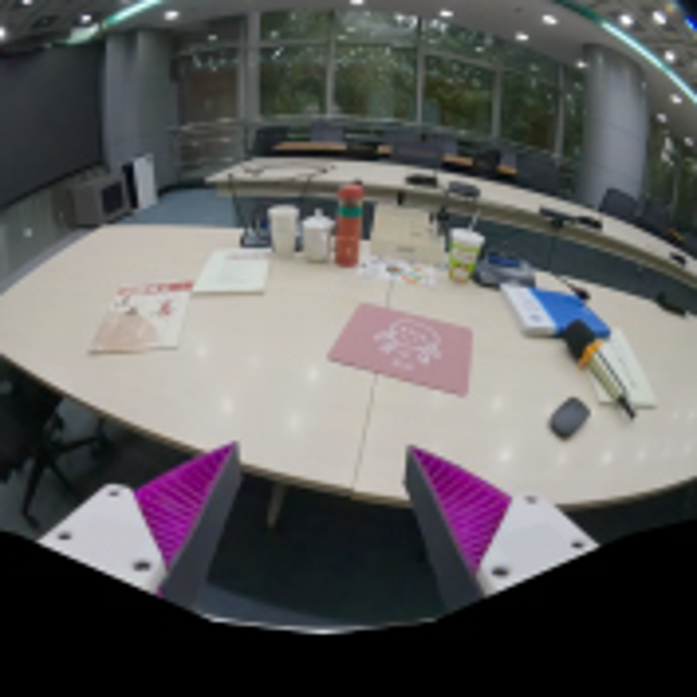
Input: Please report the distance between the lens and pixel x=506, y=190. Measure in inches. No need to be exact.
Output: The depth is 84 in.
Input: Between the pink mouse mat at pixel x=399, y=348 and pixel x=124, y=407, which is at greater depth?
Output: The pink mouse mat at pixel x=399, y=348 is more distant.
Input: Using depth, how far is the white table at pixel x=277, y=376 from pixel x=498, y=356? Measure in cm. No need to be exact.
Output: Approximately 44 cm.
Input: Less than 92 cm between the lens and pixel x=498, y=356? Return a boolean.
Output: true
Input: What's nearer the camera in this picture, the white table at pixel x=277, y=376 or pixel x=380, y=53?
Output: Pretty sure it's the white table at pixel x=277, y=376.
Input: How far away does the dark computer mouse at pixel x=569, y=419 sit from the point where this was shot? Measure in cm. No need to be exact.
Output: It's roughly 50 cm from the lens.
